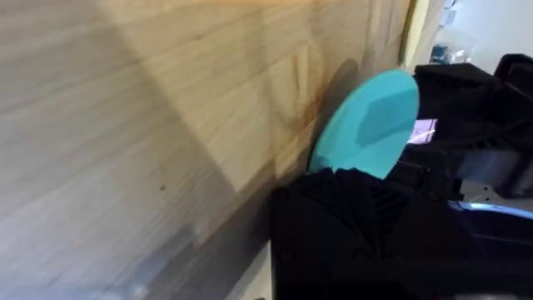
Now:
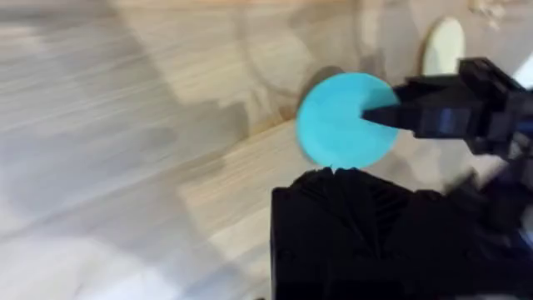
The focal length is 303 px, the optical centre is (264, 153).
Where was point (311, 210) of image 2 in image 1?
on the gripper
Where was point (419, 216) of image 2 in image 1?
on the gripper
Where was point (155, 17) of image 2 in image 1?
out of view
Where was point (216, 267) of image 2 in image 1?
out of view
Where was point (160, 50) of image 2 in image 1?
out of view
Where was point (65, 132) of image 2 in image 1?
out of view
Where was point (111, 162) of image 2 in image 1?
out of view
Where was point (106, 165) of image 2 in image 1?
out of view
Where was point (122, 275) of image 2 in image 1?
out of view
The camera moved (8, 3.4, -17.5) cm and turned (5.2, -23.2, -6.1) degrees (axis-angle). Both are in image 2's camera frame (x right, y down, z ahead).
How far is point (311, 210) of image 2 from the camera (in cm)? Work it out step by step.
Same point in image 1: it moves with the camera, so can't triangulate
Depth by eye: about 14.7 cm
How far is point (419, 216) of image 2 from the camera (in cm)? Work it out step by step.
Same point in image 1: it moves with the camera, so can't triangulate
Depth by eye: about 14.2 cm
